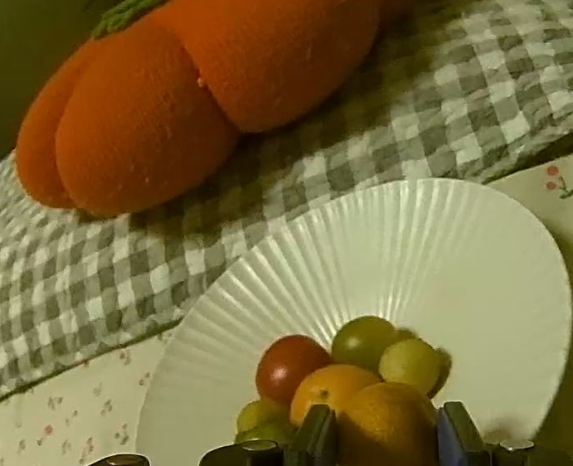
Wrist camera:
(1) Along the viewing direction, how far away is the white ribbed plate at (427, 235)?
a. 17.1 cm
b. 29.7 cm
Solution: b.
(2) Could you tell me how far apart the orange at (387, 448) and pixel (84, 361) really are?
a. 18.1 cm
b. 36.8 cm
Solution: b.
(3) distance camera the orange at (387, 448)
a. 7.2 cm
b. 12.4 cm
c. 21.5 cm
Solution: b.
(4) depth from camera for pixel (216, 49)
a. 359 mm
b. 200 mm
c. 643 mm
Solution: a.
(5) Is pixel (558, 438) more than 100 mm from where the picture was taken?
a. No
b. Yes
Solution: b.
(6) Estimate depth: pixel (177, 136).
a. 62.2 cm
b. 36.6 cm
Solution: b.
